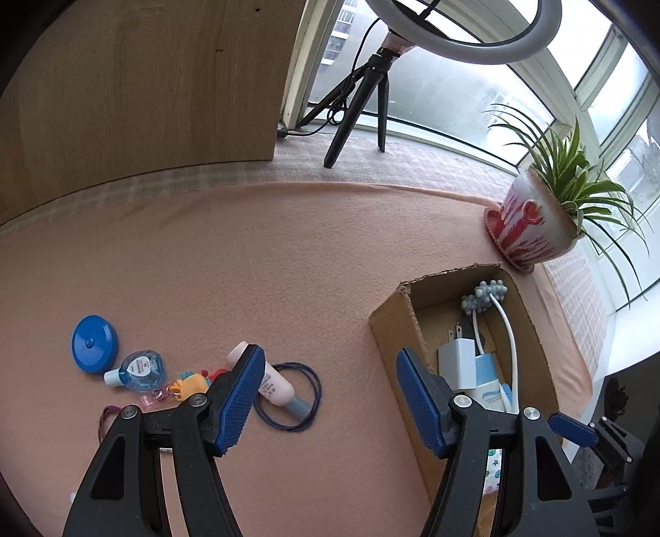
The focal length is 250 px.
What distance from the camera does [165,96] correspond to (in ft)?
0.585

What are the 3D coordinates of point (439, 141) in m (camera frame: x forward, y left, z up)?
(0.513, -0.265, 0.345)

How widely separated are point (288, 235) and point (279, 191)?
0.065 metres

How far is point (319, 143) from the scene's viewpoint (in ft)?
1.190

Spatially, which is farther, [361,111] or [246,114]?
[361,111]

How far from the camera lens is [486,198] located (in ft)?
1.502

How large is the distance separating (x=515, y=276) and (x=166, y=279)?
0.491 metres

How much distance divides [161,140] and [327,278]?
260 millimetres

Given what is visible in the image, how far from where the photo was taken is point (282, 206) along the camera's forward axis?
0.268 metres

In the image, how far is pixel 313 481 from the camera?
15.0cm

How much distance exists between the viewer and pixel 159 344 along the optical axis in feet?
0.541

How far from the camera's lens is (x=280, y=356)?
193 mm

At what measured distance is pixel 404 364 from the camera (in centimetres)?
10.1

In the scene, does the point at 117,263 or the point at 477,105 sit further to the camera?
the point at 477,105

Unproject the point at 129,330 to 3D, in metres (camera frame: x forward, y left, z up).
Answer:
(0.160, 0.169, -0.040)

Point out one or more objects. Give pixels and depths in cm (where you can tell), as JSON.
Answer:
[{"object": "pink tube", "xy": [268, 379]}, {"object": "box", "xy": [412, 330], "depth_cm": 17.0}, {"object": "eye-drop bottle", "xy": [137, 369], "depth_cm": 13.7}, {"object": "blue round tape measure", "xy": [93, 345]}, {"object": "small toy", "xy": [191, 381], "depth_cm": 14.8}]

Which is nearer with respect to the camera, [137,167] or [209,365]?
[209,365]

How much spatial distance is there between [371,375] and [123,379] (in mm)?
205
